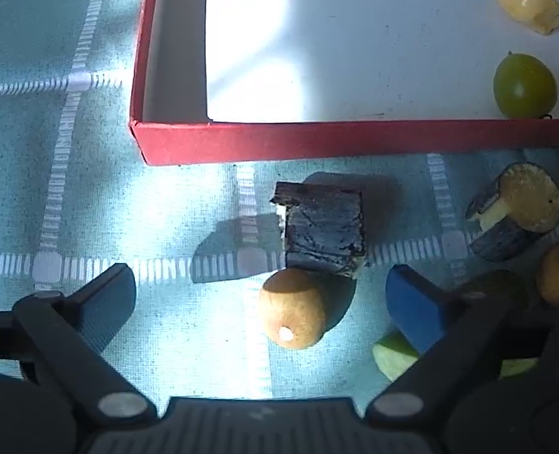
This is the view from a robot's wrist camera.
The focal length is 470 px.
I'm trying to tell which is farther from the camera, pixel (514, 103) or pixel (79, 436).

pixel (514, 103)

What depth would a depth sensor at the camera report for pixel (7, 48)? Report lengths in metres. Roughly is fine. Digits only.

0.23

Between pixel (77, 286) and pixel (454, 85), which is further from where the shot was taken?

pixel (454, 85)

Which lies at a shorter distance from the camera: pixel (489, 205) or pixel (424, 372)?

pixel (424, 372)

